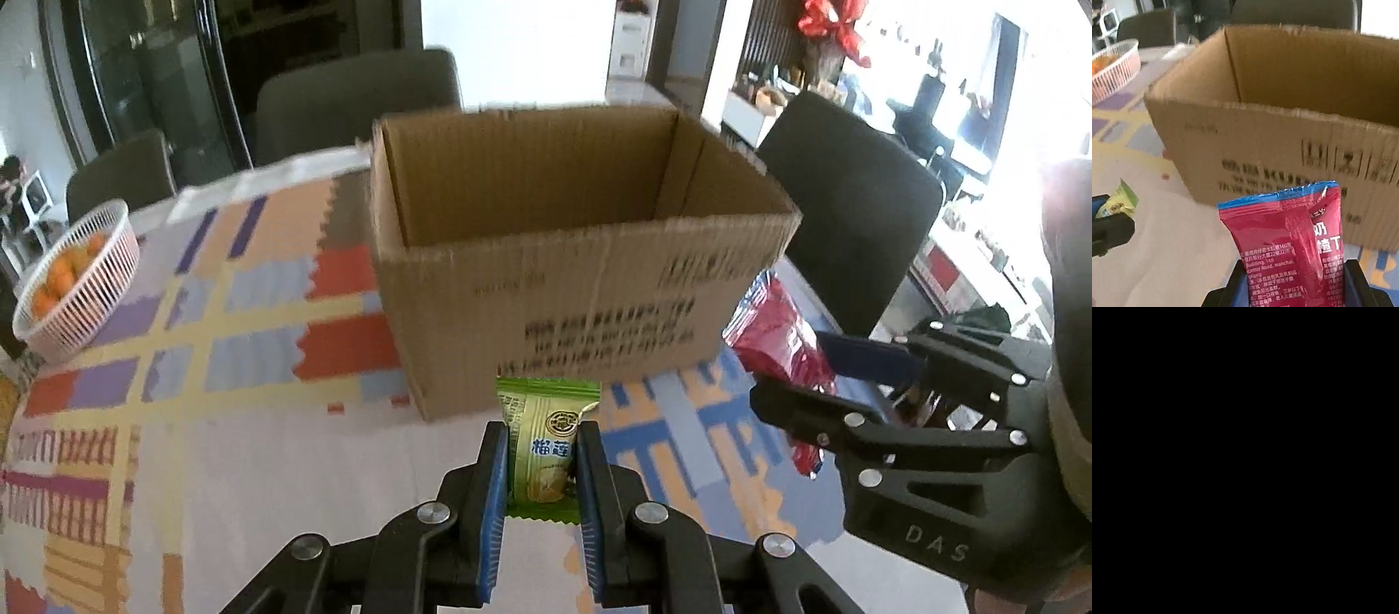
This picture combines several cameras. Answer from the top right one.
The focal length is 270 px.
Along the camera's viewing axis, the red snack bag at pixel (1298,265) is 9.8 cm out.
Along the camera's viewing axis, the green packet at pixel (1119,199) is 14.2 cm out.
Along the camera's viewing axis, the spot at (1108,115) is 53.3 cm out.
